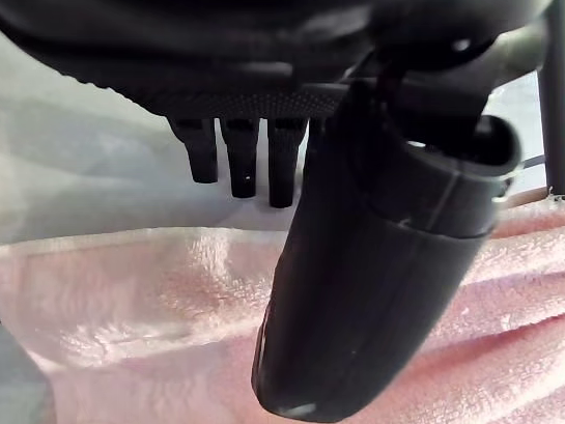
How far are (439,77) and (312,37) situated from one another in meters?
0.019

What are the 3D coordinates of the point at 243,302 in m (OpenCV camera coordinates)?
(-0.018, 0.042, 0.146)

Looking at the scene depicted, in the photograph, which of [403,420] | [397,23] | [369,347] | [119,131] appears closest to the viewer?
[397,23]

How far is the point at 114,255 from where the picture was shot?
15.3cm

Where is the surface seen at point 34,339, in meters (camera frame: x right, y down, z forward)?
(-0.129, 0.066, 0.165)

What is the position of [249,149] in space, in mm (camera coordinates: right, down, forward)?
(-16, -30, 152)

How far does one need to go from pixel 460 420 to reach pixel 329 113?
160 millimetres

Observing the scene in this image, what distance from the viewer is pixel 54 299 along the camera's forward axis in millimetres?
153

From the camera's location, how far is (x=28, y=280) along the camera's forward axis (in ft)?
0.508

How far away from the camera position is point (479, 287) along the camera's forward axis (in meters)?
0.146

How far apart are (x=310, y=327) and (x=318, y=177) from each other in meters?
0.031

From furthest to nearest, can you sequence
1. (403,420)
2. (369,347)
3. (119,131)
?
(119,131), (403,420), (369,347)

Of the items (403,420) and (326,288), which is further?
(403,420)

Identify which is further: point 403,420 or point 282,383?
point 403,420

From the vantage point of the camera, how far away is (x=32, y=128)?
0.677ft

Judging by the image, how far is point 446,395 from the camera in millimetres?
146

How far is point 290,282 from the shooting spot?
68mm

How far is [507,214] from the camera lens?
0.141 meters

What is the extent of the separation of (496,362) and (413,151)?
0.154m

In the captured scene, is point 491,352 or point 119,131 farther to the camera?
point 119,131

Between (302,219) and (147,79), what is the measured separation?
37 mm

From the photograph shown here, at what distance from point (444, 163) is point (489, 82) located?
0.048ft

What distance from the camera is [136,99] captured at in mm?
64
